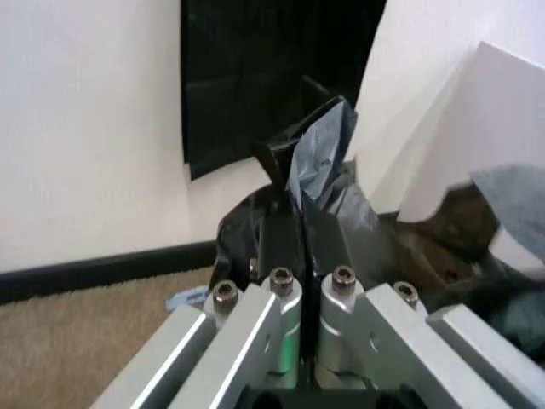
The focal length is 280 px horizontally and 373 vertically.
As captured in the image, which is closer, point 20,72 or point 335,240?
point 335,240

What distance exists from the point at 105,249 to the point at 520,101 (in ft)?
2.64

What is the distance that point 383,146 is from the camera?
63.5 centimetres

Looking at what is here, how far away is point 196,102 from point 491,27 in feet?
2.11

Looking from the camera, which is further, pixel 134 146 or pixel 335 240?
pixel 134 146

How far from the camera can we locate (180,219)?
1.664 ft

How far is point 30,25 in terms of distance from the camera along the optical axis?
30.0cm

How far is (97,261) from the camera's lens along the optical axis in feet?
1.56

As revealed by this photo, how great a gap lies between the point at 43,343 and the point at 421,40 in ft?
2.52

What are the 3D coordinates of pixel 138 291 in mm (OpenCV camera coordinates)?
(-247, 117, 510)

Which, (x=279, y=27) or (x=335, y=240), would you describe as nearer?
(x=335, y=240)

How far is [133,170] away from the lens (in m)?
0.43

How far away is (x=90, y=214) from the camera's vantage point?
16.99 inches

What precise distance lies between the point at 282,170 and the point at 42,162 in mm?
393

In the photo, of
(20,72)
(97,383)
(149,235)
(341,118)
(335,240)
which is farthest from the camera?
(149,235)

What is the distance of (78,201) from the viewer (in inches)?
16.30

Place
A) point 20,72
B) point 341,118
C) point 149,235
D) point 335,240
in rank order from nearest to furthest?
1. point 335,240
2. point 341,118
3. point 20,72
4. point 149,235

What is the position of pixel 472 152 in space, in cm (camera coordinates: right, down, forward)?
(45.5, -9.5, 61.7)

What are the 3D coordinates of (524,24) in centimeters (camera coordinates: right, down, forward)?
(57.7, -31.4, 62.2)

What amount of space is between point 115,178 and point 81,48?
144 millimetres

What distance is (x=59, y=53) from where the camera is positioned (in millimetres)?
321

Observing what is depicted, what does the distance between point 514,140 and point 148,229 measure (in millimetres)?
719

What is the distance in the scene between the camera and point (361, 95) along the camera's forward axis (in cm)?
53.9
